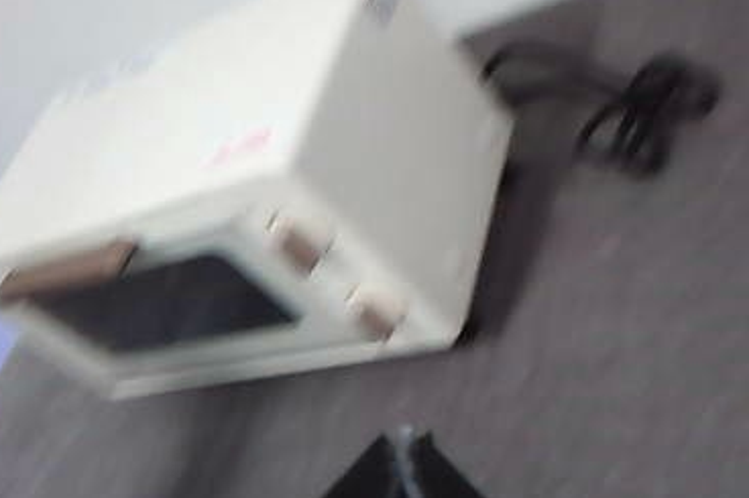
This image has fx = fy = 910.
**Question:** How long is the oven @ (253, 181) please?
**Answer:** About 0.401 meters

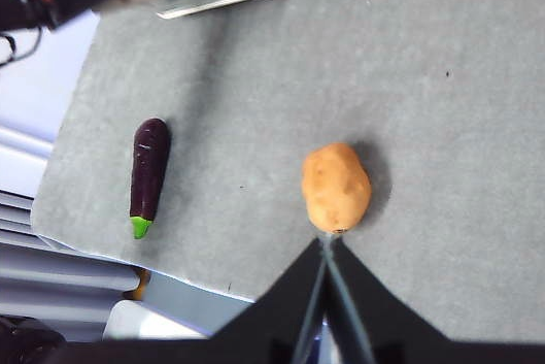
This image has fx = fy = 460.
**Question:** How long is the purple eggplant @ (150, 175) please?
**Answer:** About 0.164 meters

